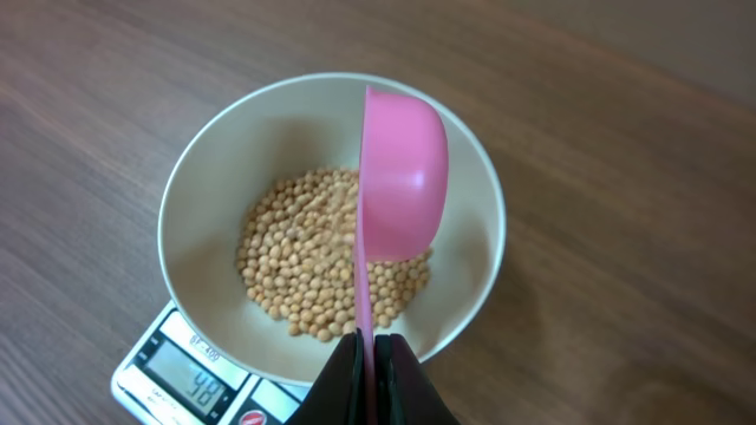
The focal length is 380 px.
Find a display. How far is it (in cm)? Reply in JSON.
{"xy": [171, 365], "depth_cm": 23.2}
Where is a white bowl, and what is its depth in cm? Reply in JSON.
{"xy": [287, 131], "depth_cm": 24.1}
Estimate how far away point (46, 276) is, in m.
0.27
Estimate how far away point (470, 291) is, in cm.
18.5
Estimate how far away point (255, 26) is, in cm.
38.9
